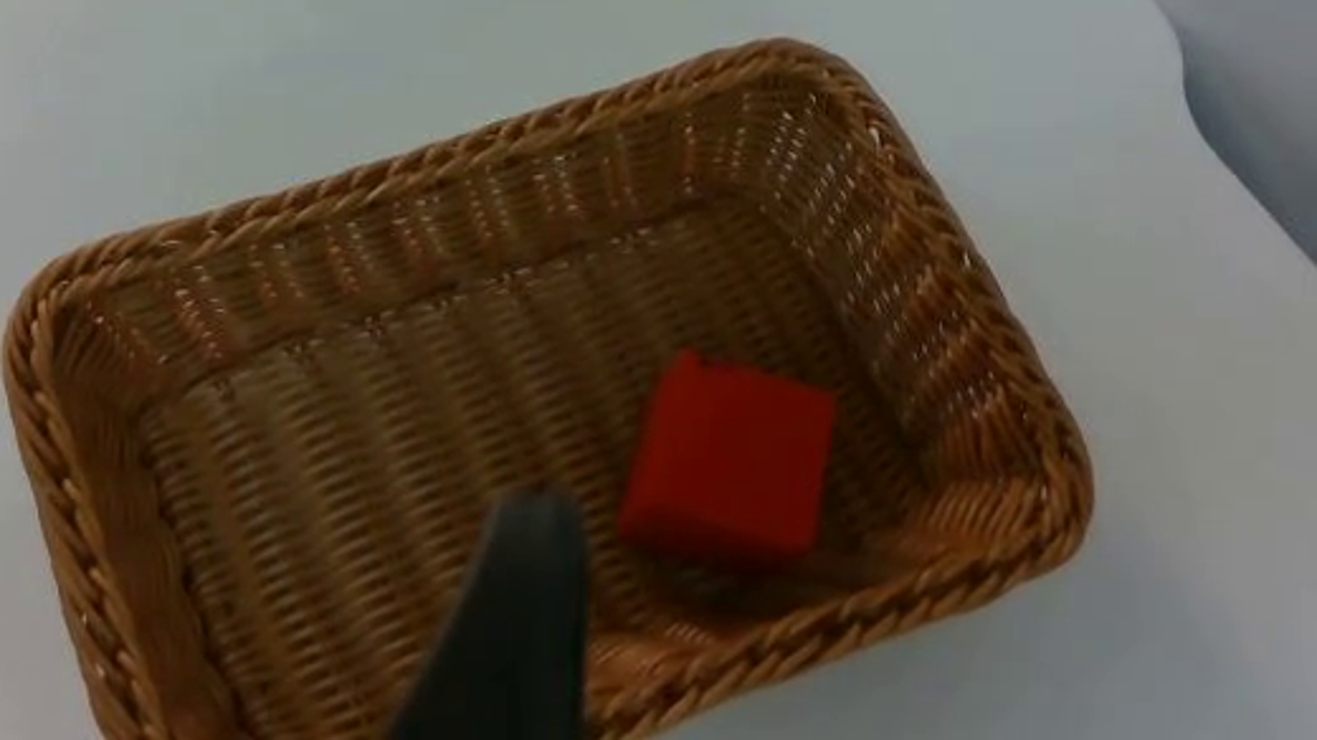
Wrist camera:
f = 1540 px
1. Find the basket. Give the pixel, then the depth in metres.
(x=457, y=160), 0.488 meters
2. Where in the image do you see the cube, and how far from the camera (in metres)?
(x=720, y=459), 0.451 meters
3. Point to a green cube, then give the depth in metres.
I don't see the green cube anywhere in the frame.
